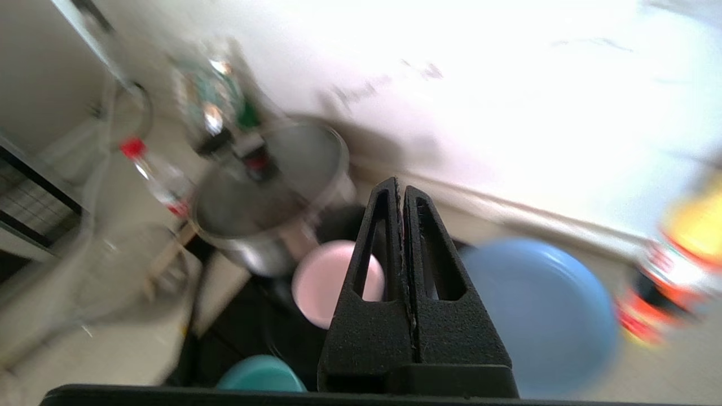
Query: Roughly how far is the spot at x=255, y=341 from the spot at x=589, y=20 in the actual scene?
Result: 53.0 cm or so.
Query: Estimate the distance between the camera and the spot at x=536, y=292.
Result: 46.0 cm from the camera.
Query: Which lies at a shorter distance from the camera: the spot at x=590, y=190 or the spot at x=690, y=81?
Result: The spot at x=690, y=81 is closer.
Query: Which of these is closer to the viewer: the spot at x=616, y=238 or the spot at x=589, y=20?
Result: The spot at x=589, y=20 is closer to the camera.
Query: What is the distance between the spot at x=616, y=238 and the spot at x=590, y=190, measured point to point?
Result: Roughly 6.9 cm in a straight line.
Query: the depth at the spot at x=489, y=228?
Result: 53.1 cm, roughly.
